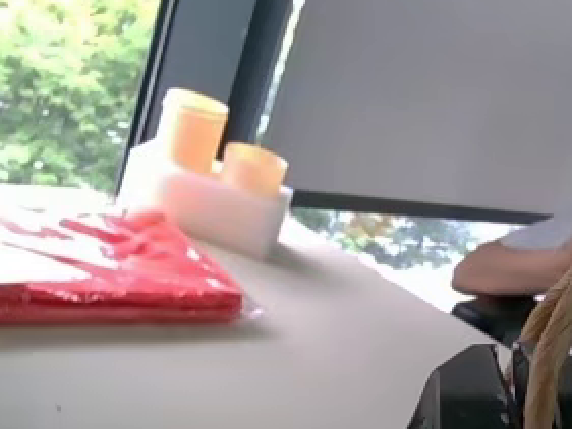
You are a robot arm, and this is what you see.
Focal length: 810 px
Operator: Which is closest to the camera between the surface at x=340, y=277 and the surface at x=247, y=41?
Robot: the surface at x=340, y=277
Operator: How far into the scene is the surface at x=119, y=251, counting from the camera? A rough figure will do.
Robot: roughly 0.61 metres
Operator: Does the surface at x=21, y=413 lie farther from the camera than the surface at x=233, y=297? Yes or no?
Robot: no
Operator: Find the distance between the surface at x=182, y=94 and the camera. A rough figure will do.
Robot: roughly 0.77 metres
